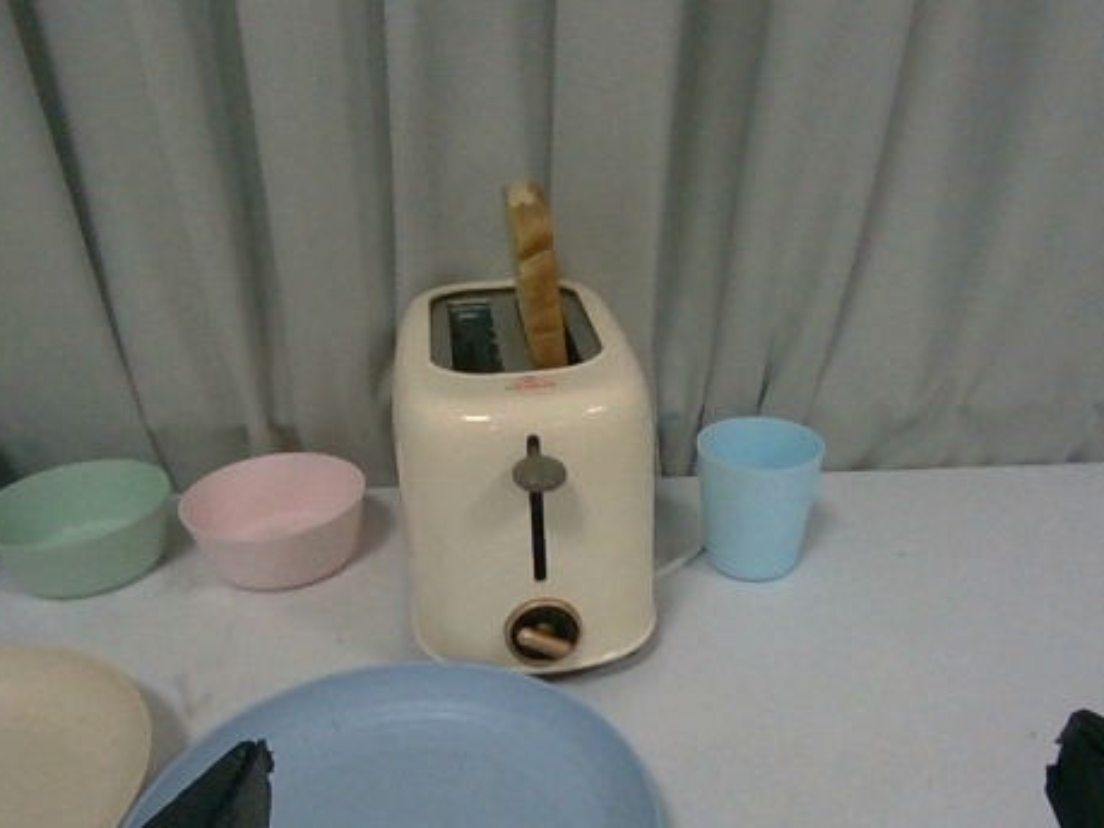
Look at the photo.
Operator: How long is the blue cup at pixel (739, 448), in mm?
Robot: 103 millimetres
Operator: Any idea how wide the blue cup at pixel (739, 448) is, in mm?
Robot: 67 millimetres
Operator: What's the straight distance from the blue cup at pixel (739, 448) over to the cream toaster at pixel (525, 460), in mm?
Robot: 228 millimetres
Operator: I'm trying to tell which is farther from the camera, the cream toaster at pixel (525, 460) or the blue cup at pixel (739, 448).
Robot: The blue cup
